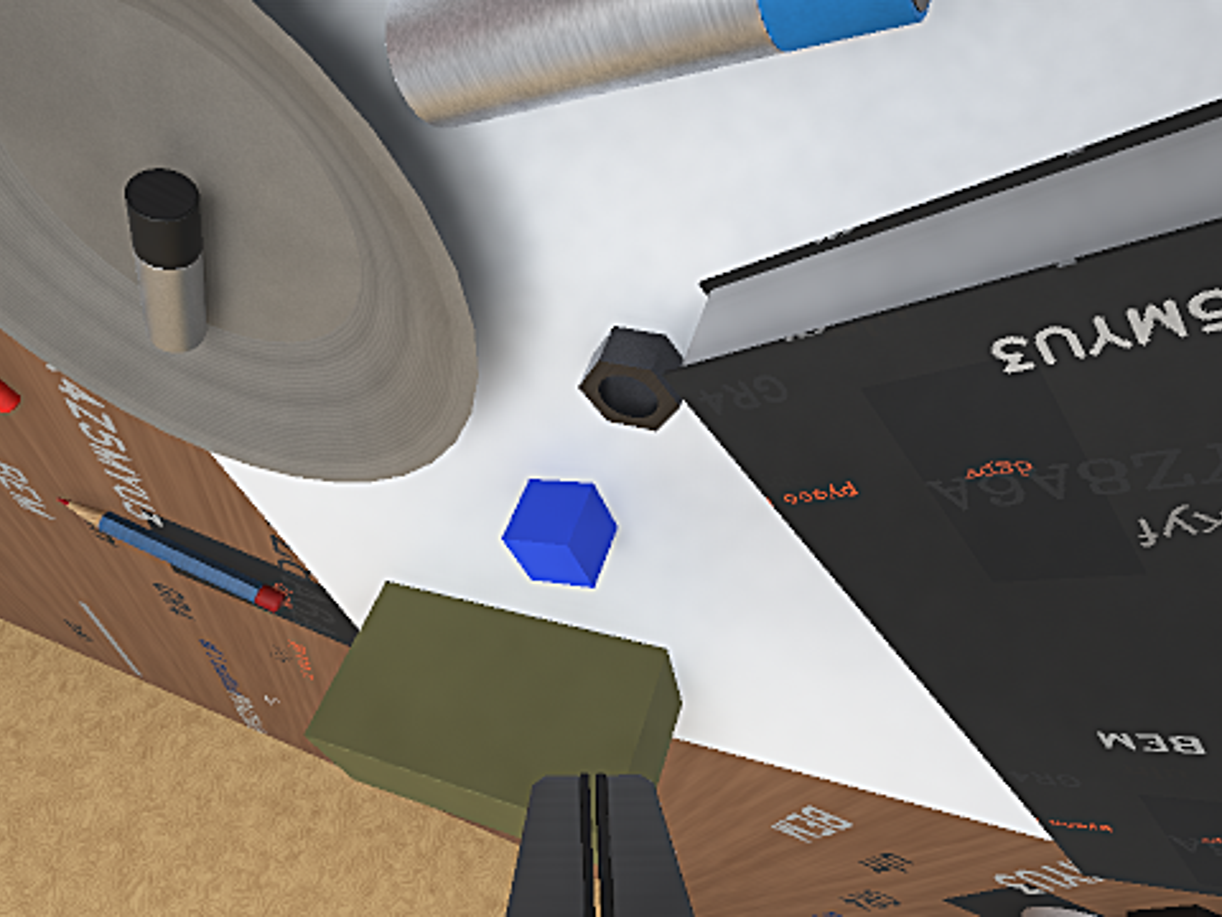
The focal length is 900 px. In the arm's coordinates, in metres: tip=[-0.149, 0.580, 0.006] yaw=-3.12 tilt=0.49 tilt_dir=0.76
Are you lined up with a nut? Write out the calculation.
Nut: at (625, 393)
Where the gripper would land: (729, 386)
Error right in the picture ≈ -0.023 m
Error up in the picture ≈ -0.035 m
Picture right, in the arm's axes = (cos(yaw), sin(yaw)) = (cos(-3.12), sin(-3.12)) = (-1.000, -0.022)
Picture up, in the arm's axes = (-sin(yaw), cos(yaw)) = (0.022, -1.000)
Move = error right × picture right + error up × picture up = -0.023 × (-1.000, -0.022) + (-0.035) × (0.022, -1.000) = (0.022, 0.036) m
Goal = tip + move = (-0.149, 0.580) + (0.022, 0.036) = (-0.127, 0.616) m
Length of the move = √(0.022² + 0.036²) = 0.042 m
Lined up (within 0.02 m)? 0.042 ≥ 0.02, so no
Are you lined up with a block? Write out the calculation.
Block: at (492, 706)
Where the gripper would land: (729, 386)
Error right in the picture ≈ -0.052 m
Error up in the picture ≈ -0.179 m
Picture right, in the arm's axes = (cos(yaw), sin(yaw)) = (cos(-3.12), sin(-3.12)) = (-1.000, -0.022)
Picture up, in the arm's axes = (-sin(yaw), cos(yaw)) = (0.022, -1.000)
Move = error right × picture right + error up × picture up = -0.052 × (-1.000, -0.022) + (-0.179) × (0.022, -1.000) = (0.048, 0.180) m
Goal = tip + move = (-0.149, 0.580) + (0.048, 0.180) = (-0.101, 0.760) m
Length of the move = √(0.048² + 0.180²) = 0.186 m
Lined up (within 0.02 m)? 0.186 ≥ 0.02, so no
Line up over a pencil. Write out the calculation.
Pencil: at (182, 556)
Where the gripper would land: (729, 386)
Error right in the picture ≈ -0.217 m
Error up in the picture ≈ -0.229 m
Picture right, in the arm's axes = (cos(yaw), sin(yaw)) = (cos(-3.12), sin(-3.12)) = (-1.000, -0.022)
Picture up, in the arm's axes = (-sin(yaw), cos(yaw)) = (0.022, -1.000)
Move = error right × picture right + error up × picture up = -0.217 × (-1.000, -0.022) + (-0.229) × (0.022, -1.000) = (0.212, 0.234) m
Goal = tip + move = (-0.149, 0.580) + (0.212, 0.234) = (0.063, 0.814) m
Length of the move = √(0.212² + 0.234²) = 0.316 m
Lined up to begin with (within 0.02 m)? 0.316 ≥ 0.02, so no
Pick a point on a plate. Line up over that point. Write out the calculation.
Plate: at (42, 222)
Where the gripper would land: (729, 386)
Error right in the picture ≈ -0.174 m
Error up in the picture ≈ -0.030 m, ignoring height (the point only appears above the landing spot because of the viewpoint)
Picture right, in the arm's axes = (cos(yaw), sin(yaw)) = (cos(-3.12), sin(-3.12)) = (-1.000, -0.022)
Picture up, in the arm's axes = (-sin(yaw), cos(yaw)) = (0.022, -1.000)
Move = error right × picture right + error up × picture up = -0.174 × (-1.000, -0.022) + (-0.030) × (0.022, -1.000) = (0.173, 0.034) m
Goal = tip + move = (-0.149, 0.580) + (0.173, 0.034) = (0.024, 0.614) m
Length of the move = √(0.173² + 0.034²) = 0.176 m
Lined up to begin with (within 0.02 m)? 0.176 ≥ 0.02, so no
